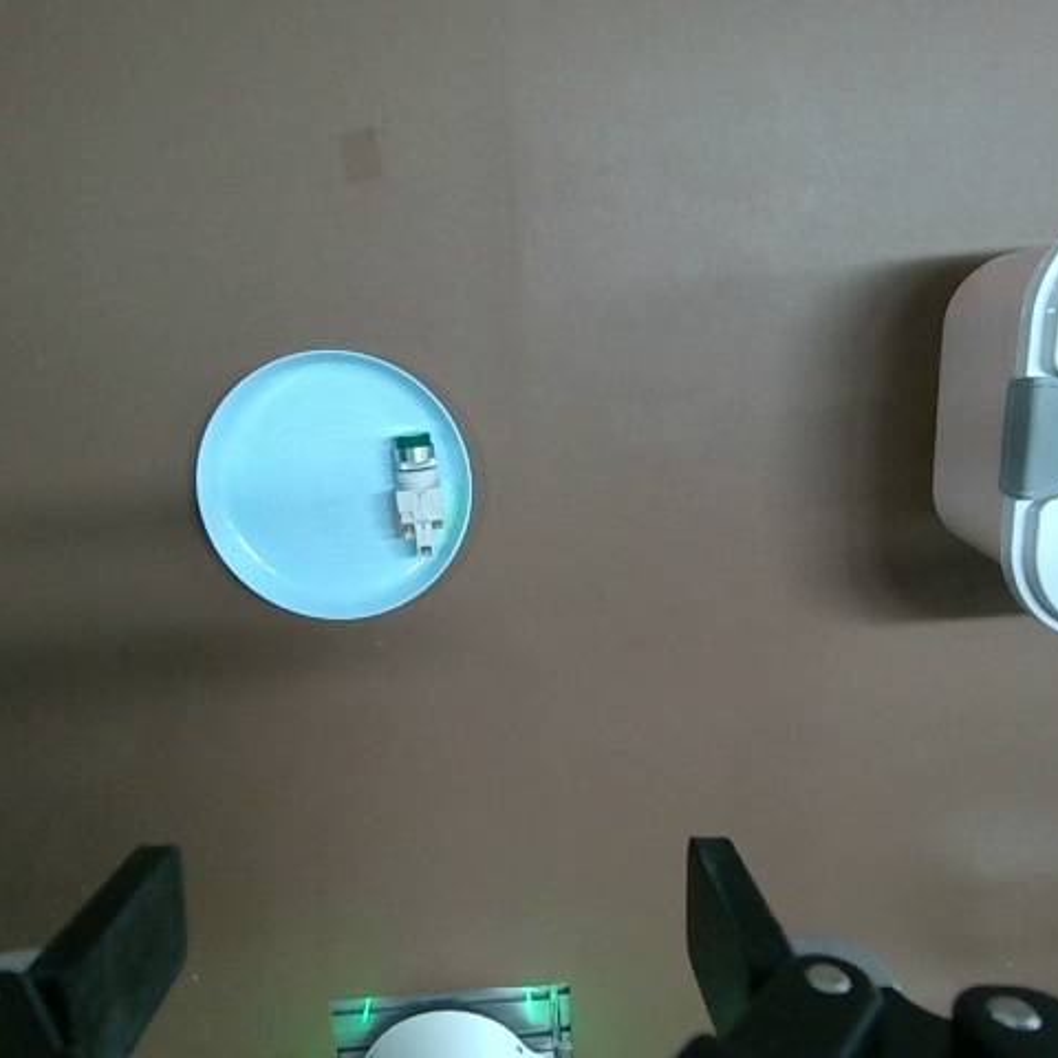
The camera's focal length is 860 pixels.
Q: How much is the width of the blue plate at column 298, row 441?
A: 18.5 cm
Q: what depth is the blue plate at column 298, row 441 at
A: 58.0 cm
